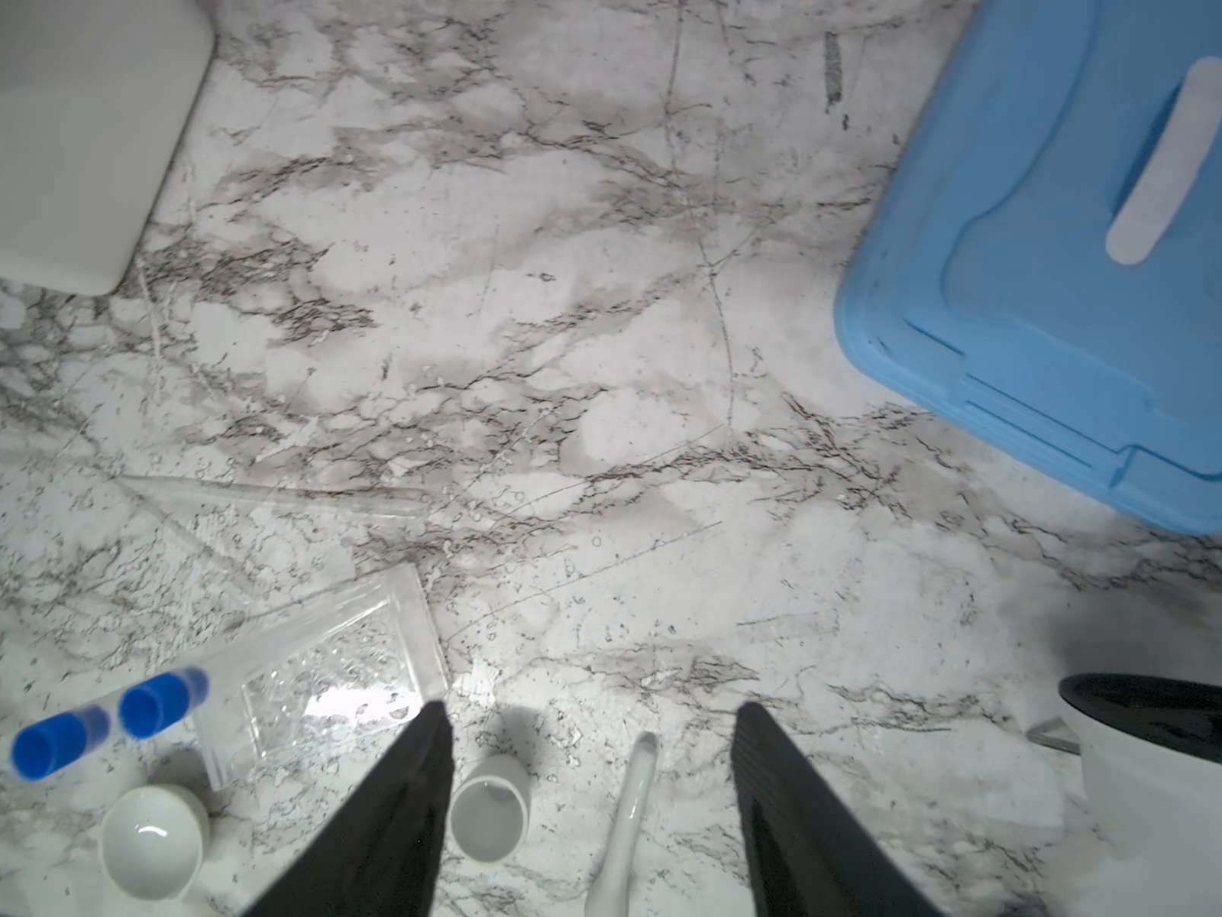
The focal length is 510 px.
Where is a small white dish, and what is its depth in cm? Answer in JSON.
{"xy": [155, 826], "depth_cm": 31.4}
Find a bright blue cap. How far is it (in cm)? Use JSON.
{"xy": [160, 701], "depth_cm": 15.6}
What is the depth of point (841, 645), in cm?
29.7
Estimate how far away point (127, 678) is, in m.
0.33
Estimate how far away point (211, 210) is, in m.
0.34
